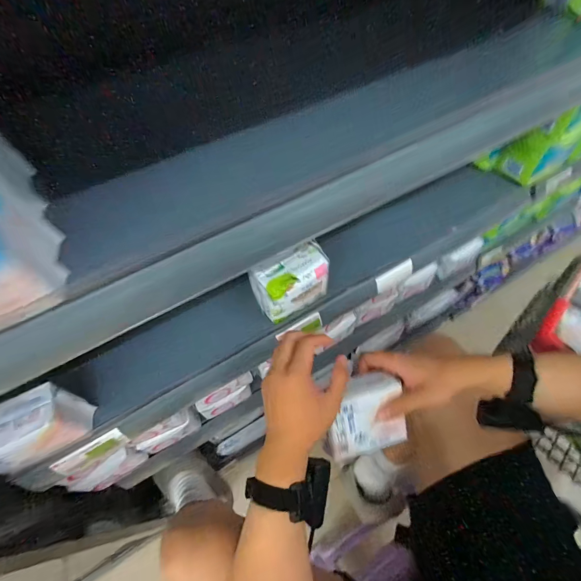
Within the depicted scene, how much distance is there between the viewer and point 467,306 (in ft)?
3.46

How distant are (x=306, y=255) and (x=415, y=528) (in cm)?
51.1

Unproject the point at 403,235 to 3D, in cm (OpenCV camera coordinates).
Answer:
(26.4, -12.8, 73.9)

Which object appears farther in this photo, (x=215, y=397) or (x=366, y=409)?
(x=215, y=397)

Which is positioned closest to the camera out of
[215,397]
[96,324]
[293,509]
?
[293,509]

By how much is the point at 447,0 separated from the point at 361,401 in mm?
678

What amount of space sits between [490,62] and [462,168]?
7.11 inches

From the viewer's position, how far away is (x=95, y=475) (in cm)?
55.3

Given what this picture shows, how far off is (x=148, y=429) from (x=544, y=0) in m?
0.91

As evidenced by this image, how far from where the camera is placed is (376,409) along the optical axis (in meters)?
0.41

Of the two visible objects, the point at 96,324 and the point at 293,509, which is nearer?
the point at 293,509

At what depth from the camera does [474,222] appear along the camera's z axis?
70.0cm

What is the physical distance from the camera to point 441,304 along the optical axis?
0.97 meters

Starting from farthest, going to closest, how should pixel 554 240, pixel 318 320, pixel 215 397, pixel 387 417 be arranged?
1. pixel 554 240
2. pixel 215 397
3. pixel 318 320
4. pixel 387 417

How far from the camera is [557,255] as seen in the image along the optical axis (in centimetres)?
115.4

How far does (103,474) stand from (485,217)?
91.1 cm

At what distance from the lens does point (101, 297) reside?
1.230ft

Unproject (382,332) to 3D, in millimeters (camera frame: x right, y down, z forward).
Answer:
(254, 114, 873)

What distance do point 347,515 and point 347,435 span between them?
23.73 inches

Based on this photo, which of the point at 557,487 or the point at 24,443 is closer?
the point at 24,443

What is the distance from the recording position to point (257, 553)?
322 mm

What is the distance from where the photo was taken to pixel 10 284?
210 mm

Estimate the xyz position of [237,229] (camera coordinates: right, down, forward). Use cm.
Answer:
(-10.2, -11.6, 60.6)
